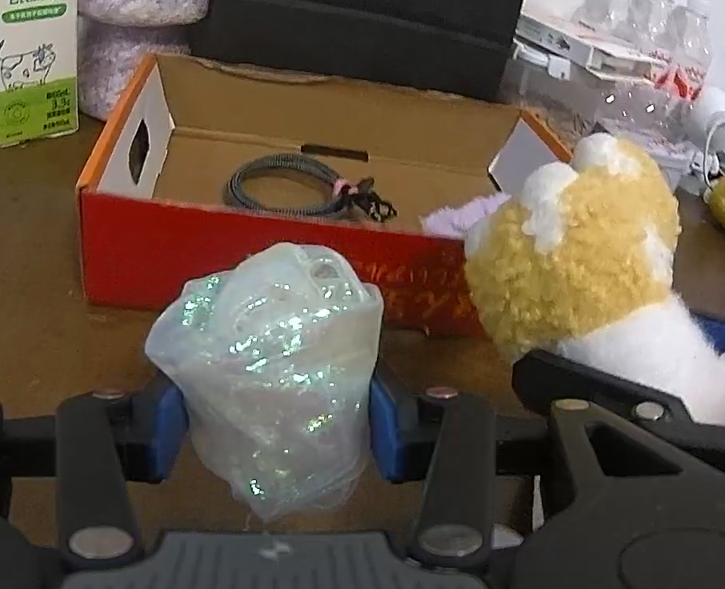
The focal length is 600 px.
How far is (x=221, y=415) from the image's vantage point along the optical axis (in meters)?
0.118

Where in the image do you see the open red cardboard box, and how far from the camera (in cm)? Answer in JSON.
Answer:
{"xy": [202, 248], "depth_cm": 27.2}

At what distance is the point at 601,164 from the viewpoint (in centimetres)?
18.5

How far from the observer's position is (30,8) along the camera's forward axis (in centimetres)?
33.7

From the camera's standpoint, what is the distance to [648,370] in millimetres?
144

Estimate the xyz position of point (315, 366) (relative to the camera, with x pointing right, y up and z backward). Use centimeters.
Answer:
(-0.9, -1.4, -12.0)

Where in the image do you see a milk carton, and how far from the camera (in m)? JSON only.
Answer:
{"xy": [25, 9], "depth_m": 0.334}

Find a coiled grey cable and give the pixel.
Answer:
[281, 186]

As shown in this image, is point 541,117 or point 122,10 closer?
point 122,10

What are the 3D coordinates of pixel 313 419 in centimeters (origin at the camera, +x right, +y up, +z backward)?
(-1.0, -2.5, -11.9)

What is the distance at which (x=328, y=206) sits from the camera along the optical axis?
407mm

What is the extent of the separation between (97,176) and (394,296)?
0.529ft

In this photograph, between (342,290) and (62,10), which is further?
(62,10)

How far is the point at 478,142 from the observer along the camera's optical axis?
504 millimetres

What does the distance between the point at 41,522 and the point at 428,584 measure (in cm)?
19.4

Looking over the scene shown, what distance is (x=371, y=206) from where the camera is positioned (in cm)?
42.5

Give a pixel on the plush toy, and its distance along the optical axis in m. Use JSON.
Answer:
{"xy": [585, 248], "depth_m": 0.148}

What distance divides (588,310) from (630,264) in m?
0.018

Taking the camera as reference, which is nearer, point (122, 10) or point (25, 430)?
point (25, 430)

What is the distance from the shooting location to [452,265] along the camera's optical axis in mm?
301

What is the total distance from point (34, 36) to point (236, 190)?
0.190 meters
